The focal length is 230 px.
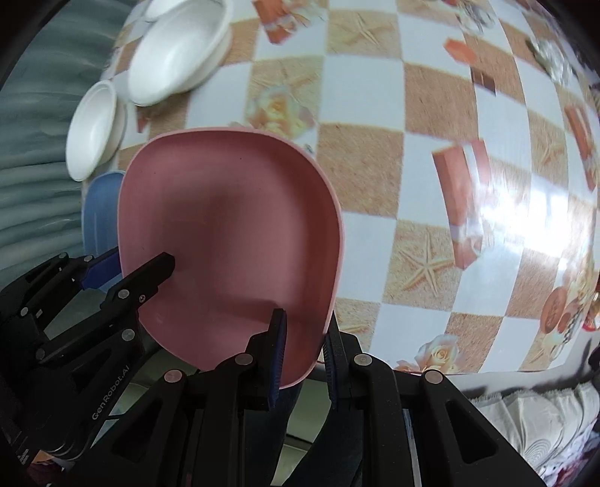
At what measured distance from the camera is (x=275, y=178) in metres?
0.114

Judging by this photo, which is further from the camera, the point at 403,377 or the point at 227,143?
the point at 227,143

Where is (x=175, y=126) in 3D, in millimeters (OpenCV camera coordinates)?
(-162, -165, 227)

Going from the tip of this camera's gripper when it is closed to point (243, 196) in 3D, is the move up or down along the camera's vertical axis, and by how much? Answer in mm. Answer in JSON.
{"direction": "up", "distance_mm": 70}

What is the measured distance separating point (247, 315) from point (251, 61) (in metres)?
0.246

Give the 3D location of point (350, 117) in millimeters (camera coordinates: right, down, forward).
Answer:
(39, -114, 162)

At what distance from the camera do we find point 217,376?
0.067 meters

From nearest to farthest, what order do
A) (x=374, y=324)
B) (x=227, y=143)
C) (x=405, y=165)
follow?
1. (x=227, y=143)
2. (x=405, y=165)
3. (x=374, y=324)

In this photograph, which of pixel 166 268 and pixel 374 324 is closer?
pixel 166 268

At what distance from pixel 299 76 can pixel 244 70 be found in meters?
0.067

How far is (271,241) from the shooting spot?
131 millimetres

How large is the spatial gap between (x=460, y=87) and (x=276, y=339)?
233mm

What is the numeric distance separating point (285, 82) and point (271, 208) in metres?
0.143

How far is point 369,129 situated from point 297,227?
0.109 meters

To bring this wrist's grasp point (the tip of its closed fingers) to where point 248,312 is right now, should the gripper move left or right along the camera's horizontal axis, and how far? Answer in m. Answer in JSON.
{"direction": "left", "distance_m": 0.037}

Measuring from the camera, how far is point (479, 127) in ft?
0.414

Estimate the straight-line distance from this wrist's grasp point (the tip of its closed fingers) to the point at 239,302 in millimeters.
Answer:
45

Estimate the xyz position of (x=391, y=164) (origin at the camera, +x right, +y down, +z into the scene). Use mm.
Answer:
(71, -73, 164)

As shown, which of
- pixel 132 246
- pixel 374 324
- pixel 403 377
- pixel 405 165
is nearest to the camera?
pixel 403 377

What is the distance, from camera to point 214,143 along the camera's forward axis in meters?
0.104

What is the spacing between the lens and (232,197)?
12.4 centimetres

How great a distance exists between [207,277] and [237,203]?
54 mm

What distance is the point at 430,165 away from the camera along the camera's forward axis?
0.154 m

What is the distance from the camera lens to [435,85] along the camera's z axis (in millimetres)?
130

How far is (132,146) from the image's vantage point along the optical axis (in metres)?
0.266

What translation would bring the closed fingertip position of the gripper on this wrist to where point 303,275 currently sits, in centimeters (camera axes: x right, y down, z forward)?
(0.0, -2.5, 0.3)
